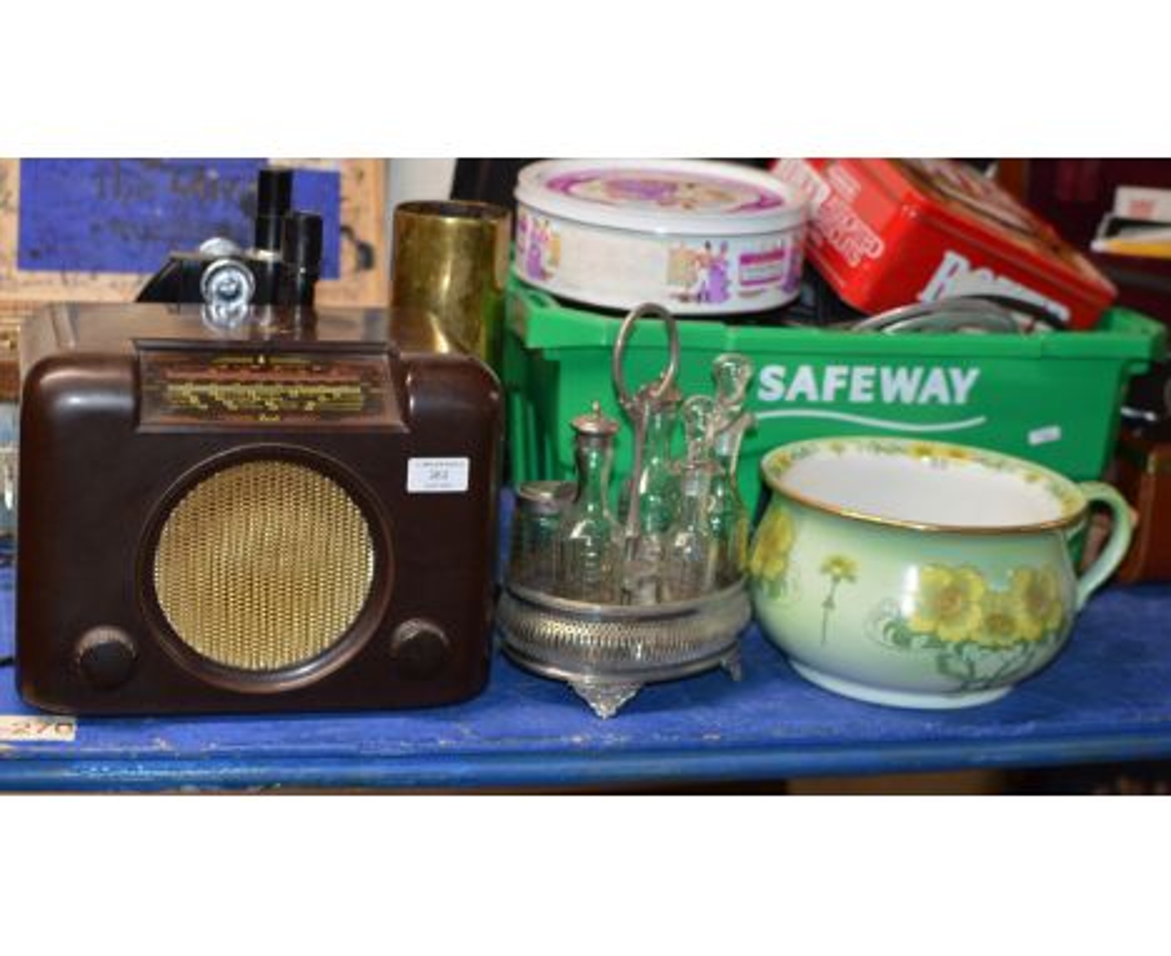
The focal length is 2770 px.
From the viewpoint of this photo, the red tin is 2.09 meters away.
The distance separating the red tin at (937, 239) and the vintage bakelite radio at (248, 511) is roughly 0.60 meters.
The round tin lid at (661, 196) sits 2.08 meters from the camera.
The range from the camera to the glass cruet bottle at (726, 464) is 1.95 meters.
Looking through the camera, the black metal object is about 1.93 meters away.
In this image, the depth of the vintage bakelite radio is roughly 1.79 meters.
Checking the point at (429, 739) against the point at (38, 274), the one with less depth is the point at (429, 739).
